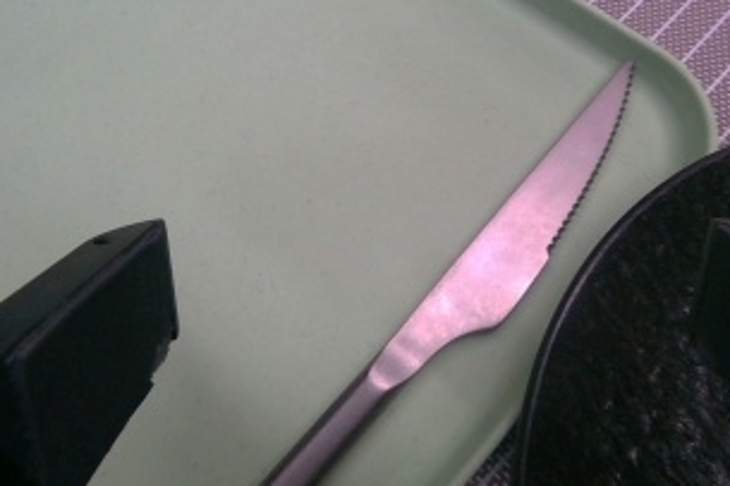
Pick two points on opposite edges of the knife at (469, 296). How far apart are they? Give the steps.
Actual size ~ 2.1 cm
Edge pixels: (443, 273), (499, 322)
Apparent size = sqrt((499 - 443)**2 + (322 - 273)**2) = 74 px
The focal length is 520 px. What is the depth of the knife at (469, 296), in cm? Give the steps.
Distance = focal length * actual size / apparent size = 520 * 2.1 / 74 = 14.8 cm
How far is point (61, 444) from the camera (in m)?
0.06
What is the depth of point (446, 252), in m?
0.16
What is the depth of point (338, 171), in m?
0.17
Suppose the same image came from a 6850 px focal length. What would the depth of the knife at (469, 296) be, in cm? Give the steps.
Distance = focal length * actual size / apparent size = 6850 * 2.1 / 74 = 194.4 cm
